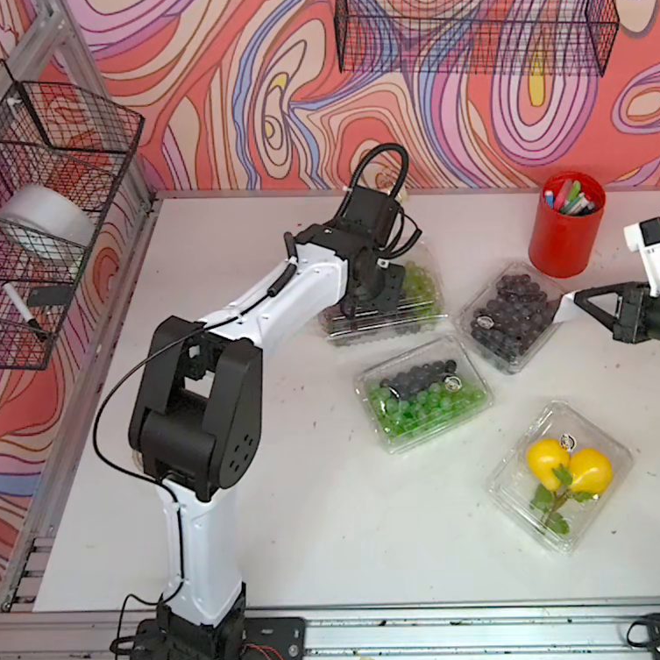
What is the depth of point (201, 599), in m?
0.617
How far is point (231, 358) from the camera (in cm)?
51.4
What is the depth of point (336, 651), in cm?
76.5
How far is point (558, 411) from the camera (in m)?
0.890
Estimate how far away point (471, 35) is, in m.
1.025
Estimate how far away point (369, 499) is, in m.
0.878
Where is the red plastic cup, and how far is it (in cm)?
(568, 215), 104.7 cm
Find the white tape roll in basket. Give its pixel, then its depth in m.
(50, 212), 0.754 m
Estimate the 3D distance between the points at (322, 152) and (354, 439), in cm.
53.8
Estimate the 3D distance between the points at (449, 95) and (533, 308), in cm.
39.8
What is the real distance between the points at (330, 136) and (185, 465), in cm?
74.7
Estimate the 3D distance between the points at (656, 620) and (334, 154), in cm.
88.3
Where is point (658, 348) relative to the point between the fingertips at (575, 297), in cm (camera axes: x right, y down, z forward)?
8.3, 5.6, -6.7
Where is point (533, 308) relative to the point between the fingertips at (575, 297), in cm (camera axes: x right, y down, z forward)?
-2.6, 2.9, 16.3
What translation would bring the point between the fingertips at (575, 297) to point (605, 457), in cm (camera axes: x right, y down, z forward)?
4.6, 21.4, 2.7
